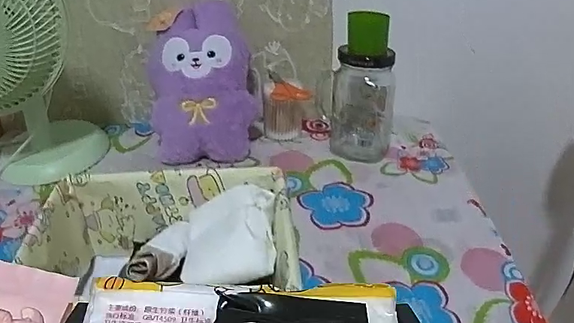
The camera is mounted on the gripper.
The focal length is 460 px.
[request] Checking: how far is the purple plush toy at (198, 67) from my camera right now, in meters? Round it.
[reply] I'd estimate 0.58 m.
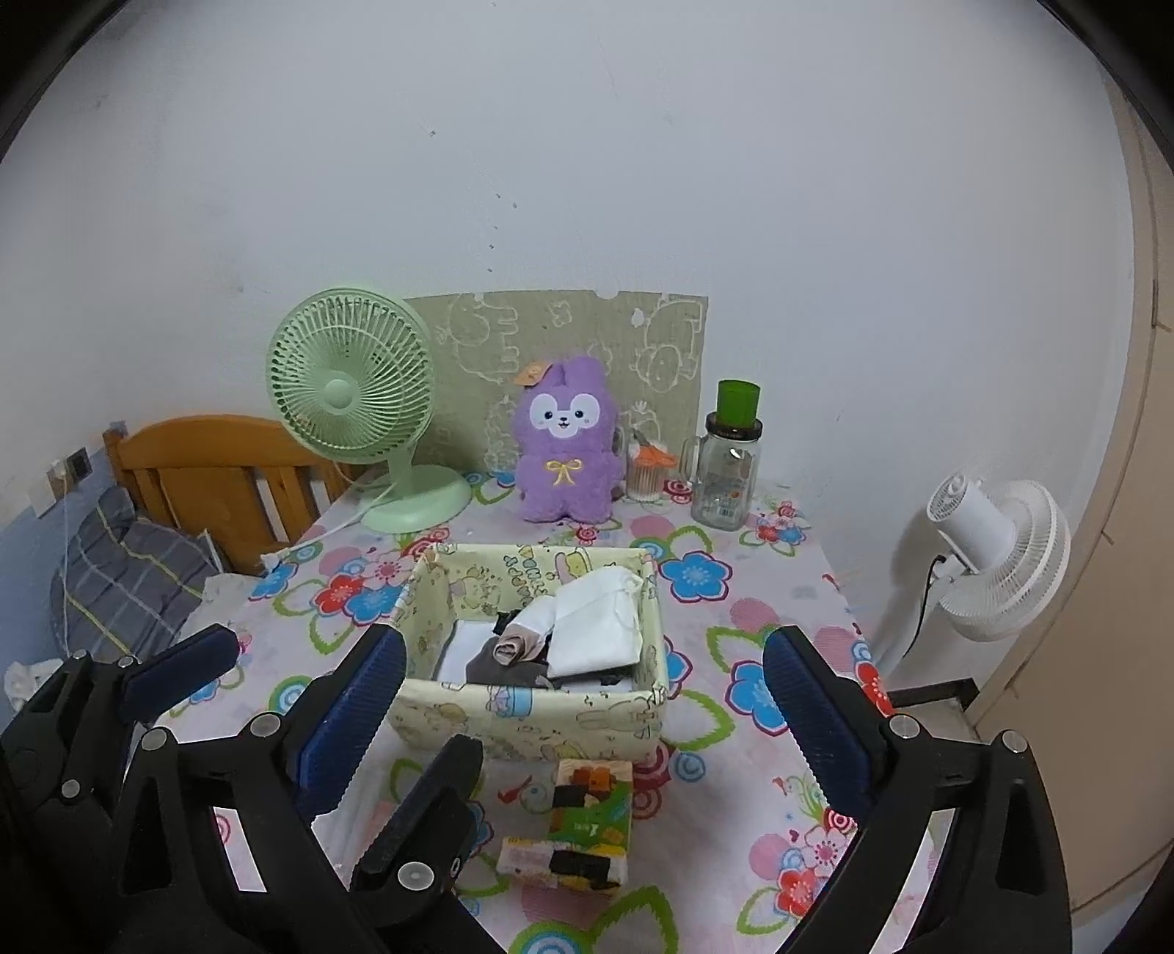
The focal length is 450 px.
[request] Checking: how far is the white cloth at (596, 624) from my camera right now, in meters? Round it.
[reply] I'd estimate 0.33 m.
